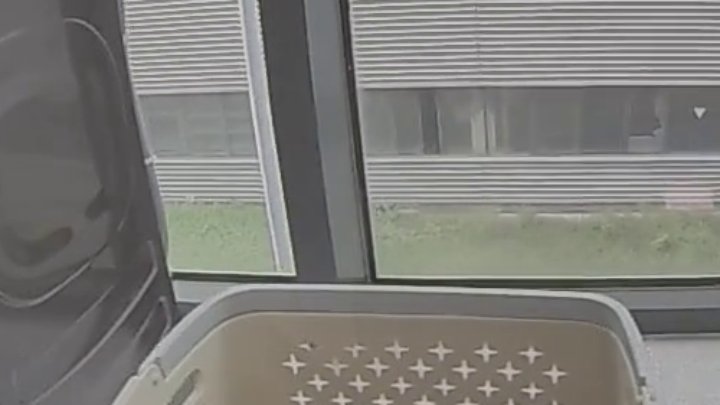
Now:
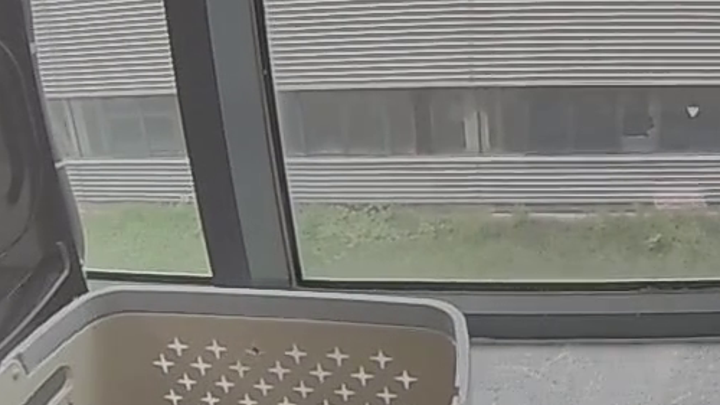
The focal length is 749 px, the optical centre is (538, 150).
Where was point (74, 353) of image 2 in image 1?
[205, 356]
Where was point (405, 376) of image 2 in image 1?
[554, 371]
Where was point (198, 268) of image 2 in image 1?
[268, 267]
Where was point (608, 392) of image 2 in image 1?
[697, 386]
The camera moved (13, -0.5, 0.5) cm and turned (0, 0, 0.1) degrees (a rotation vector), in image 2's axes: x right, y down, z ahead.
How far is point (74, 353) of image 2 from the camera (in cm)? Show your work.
Match in image 1: (205, 356)
Lens distortion: too large to triangulate
Estimated depth ~ 59.5 cm
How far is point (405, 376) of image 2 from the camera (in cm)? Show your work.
Match in image 1: (554, 371)
Lens distortion: too large to triangulate
Estimated depth ~ 63.8 cm
